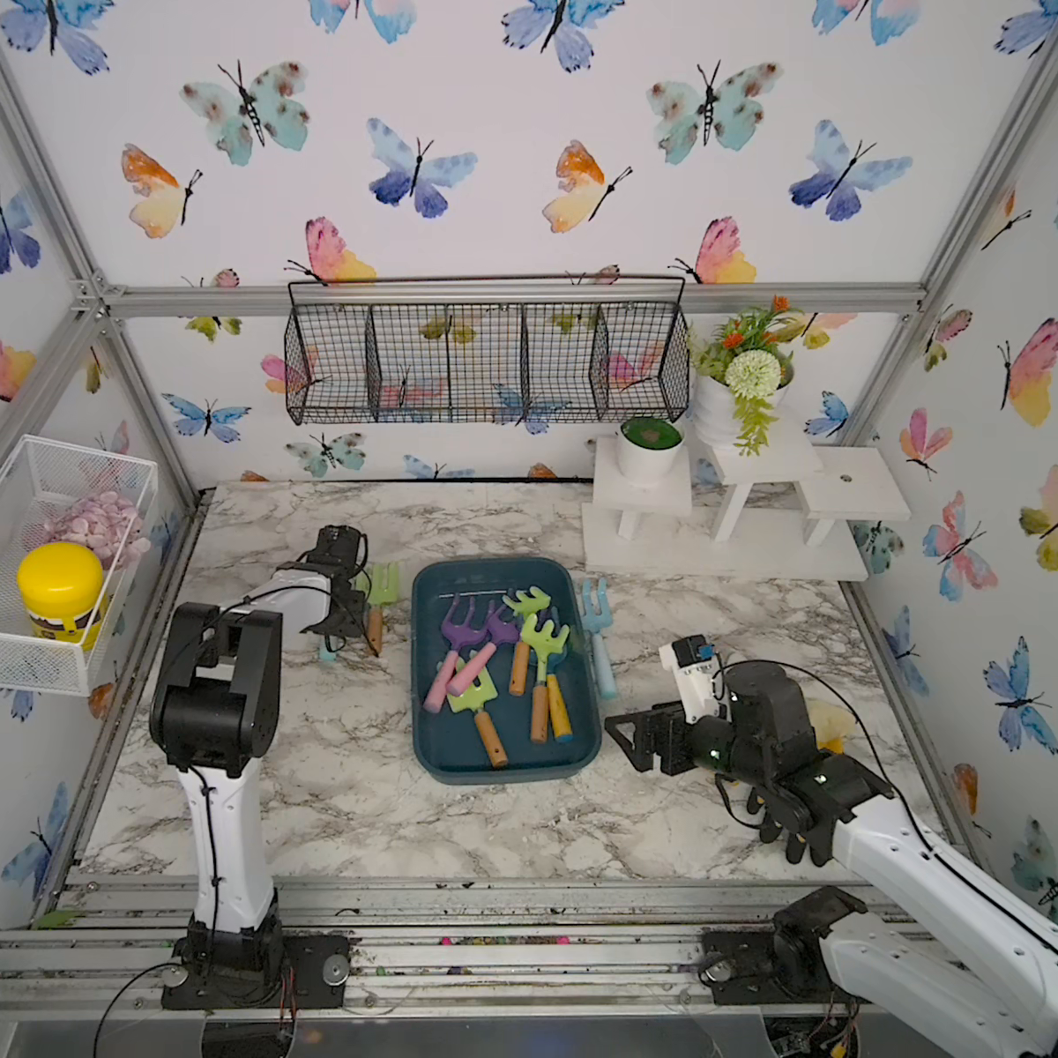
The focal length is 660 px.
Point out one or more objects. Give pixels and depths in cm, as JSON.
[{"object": "purple fork pink handle", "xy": [458, 636], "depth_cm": 103.4}, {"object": "teal plastic storage box", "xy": [451, 747], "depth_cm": 91.6}, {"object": "small white pot", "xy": [649, 446], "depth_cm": 97.4}, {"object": "white tiered plant stand", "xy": [731, 515], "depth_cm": 109.3}, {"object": "teal rake yellow handle", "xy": [561, 724], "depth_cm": 92.8}, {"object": "purple rake pink handle", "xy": [501, 629], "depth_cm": 103.9}]
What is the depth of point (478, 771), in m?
0.905
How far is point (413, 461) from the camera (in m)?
1.254
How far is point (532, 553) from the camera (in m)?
1.154
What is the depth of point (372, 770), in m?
0.908
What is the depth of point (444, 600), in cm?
107.0
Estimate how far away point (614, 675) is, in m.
0.990
